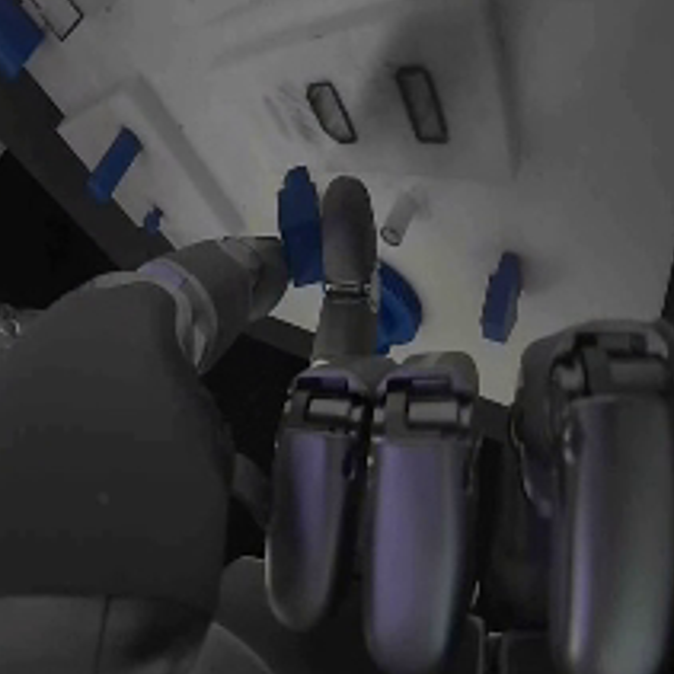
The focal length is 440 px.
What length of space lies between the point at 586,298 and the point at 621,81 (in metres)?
0.08

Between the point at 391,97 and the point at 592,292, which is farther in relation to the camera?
the point at 592,292

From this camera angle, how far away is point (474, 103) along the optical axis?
0.384 feet

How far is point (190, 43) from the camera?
0.17 meters

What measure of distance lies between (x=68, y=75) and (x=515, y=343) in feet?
1.00

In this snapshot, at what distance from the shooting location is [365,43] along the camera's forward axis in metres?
0.12

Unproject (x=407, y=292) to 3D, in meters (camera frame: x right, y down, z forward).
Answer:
(0.036, -0.018, 0.225)

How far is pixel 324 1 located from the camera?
0.12 m

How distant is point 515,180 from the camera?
5.55 inches

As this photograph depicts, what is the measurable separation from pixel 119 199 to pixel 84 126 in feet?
0.25

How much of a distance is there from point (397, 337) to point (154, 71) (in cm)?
17.6

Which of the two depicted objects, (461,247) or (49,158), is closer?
(461,247)

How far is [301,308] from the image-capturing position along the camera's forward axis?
0.34 m

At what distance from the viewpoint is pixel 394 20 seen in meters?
0.11

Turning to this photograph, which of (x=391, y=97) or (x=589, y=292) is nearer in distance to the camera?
(x=391, y=97)

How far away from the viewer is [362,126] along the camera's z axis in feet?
0.48

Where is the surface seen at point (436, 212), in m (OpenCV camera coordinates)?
(0.041, -0.040, 0.174)

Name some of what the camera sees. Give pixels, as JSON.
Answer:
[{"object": "gear", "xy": [388, 305]}]
